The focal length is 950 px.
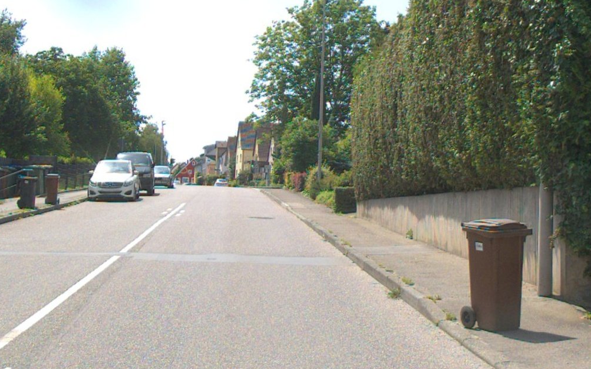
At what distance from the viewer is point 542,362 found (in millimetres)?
7321

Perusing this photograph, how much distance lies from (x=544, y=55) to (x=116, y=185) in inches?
1116

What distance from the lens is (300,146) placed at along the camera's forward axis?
193 ft

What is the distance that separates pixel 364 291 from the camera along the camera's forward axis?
11.8m

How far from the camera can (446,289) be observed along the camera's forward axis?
10.9m

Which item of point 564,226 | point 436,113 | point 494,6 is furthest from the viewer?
point 436,113

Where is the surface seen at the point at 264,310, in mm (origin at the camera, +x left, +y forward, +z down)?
(327, 9976, 1254)

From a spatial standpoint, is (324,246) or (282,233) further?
(282,233)

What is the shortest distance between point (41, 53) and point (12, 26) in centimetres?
887

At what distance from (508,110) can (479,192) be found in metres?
2.78

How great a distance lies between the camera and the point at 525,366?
7215 millimetres

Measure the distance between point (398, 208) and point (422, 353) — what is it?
40.8 ft

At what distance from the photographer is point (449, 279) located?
467 inches

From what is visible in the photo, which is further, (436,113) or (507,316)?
(436,113)

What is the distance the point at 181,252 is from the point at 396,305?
20.8 ft

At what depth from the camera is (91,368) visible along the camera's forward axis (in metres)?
6.97

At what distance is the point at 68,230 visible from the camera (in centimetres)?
2053

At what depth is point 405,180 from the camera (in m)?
18.8

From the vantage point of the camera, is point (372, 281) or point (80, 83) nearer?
point (372, 281)

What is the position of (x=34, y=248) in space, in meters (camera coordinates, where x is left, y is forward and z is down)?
(4.53, 16.40, 1.06)

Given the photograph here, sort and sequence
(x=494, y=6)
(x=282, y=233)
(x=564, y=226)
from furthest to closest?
(x=282, y=233), (x=494, y=6), (x=564, y=226)

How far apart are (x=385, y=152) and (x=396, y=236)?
2559mm

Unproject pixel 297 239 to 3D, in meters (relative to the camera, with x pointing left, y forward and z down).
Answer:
(-0.04, 19.30, 1.06)
